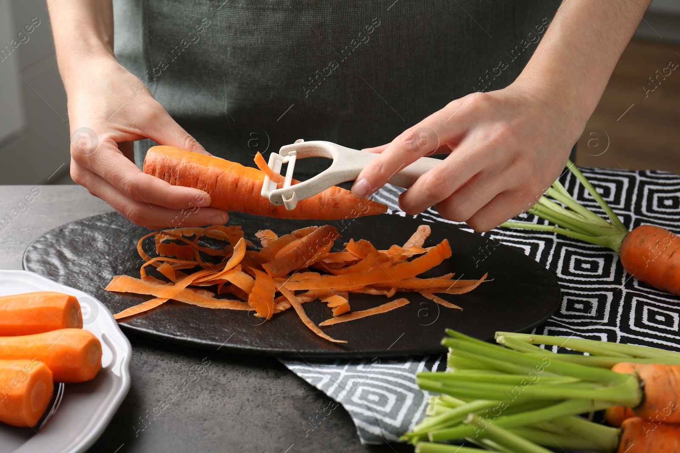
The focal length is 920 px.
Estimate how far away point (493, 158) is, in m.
0.56
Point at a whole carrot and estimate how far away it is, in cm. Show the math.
Pixel: (247, 187)
Edge pixels: (145, 162), (384, 211)
Size in the image = sqrt((384 - 145)^2 + (211 - 162)^2) = 244 px
Physical size ≈ 16.8 cm
Depth = focal length * physical size / size in the image = 920 * 16.8 / 244 = 63.3 cm
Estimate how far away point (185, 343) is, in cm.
55.4
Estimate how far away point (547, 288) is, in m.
0.62
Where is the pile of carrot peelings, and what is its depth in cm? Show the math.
Pixel: (283, 271)
Edge pixels: (117, 276), (484, 276)
Size in the image = 484 - 117 = 367 px
Physical size ≈ 24.8 cm
Depth = focal length * physical size / size in the image = 920 * 24.8 / 367 = 62.2 cm
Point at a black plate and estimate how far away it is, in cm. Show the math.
Pixel: (285, 330)
Edge pixels: (24, 265), (558, 302)
Size in the image = sqrt((558 - 24)^2 + (302 - 265)^2) = 535 px
Physical size ≈ 35.2 cm
Depth = focal length * physical size / size in the image = 920 * 35.2 / 535 = 60.5 cm
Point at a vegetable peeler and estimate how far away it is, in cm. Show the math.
Pixel: (330, 175)
Edge pixels: (264, 176), (440, 161)
Size in the image = sqrt((440 - 264)^2 + (176 - 161)^2) = 177 px
Physical size ≈ 11.0 cm
Depth = focal length * physical size / size in the image = 920 * 11.0 / 177 = 57.2 cm
